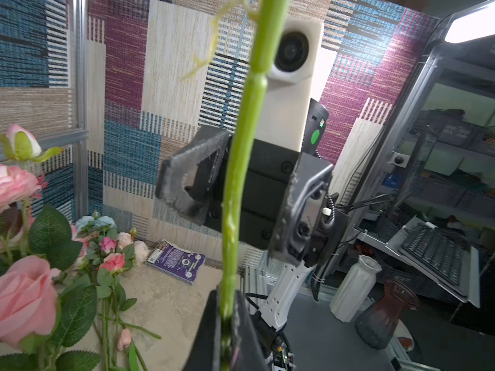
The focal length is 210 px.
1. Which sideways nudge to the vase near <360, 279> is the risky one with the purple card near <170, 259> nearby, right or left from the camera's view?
left
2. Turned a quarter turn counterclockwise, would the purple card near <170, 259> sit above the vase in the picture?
no
